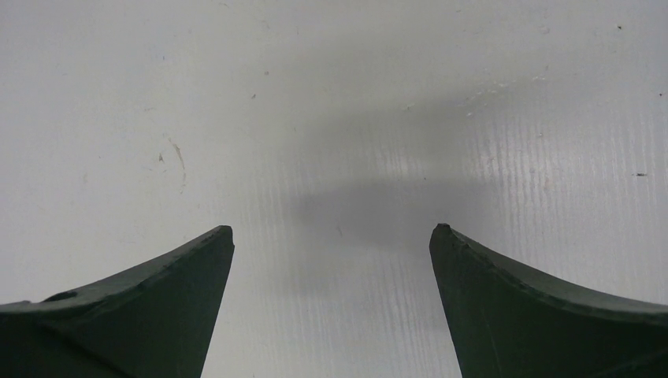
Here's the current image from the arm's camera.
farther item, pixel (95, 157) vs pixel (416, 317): pixel (95, 157)
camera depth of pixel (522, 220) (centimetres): 18.0
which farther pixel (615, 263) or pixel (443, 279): pixel (615, 263)
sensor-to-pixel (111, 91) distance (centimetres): 25.5
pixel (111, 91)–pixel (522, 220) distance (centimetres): 29.2
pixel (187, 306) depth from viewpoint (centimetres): 10.3
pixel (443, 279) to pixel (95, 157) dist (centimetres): 26.9
